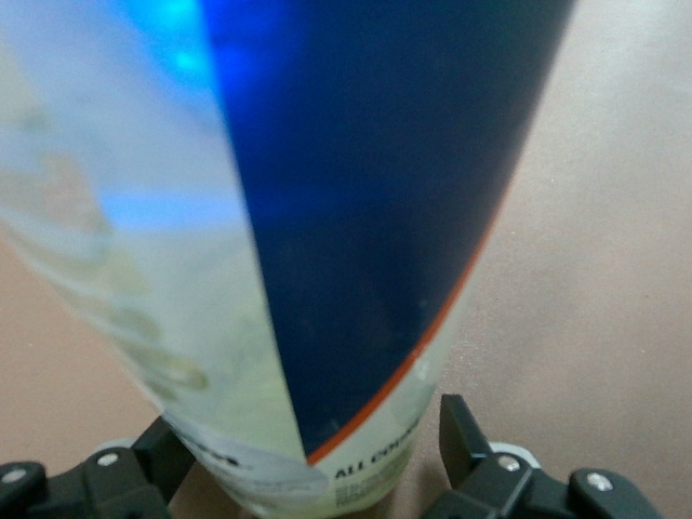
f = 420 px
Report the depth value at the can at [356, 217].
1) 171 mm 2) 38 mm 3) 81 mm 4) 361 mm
3)
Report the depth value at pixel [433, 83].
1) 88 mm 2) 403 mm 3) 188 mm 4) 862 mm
1)
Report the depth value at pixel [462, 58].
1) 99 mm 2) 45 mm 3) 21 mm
1)
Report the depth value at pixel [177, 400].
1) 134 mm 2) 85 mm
2)
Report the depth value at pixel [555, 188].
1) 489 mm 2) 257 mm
2)
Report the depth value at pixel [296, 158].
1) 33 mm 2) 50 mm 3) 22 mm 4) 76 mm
4)
